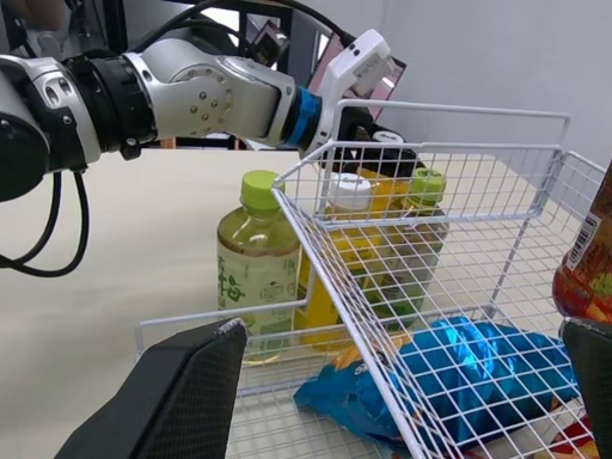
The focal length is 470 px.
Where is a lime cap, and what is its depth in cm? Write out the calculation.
Position in the image: (256, 196)
Opposite edges: (259, 170), (259, 208)
Size in pixels = 208 - 170 = 38 px
Physical size ≈ 2.5 cm
Depth = focal length * physical size / size in pixels = 470 * 2.5 / 38 = 30.9 cm
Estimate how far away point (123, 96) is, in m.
0.286
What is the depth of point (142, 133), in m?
0.306
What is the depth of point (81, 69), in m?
0.276
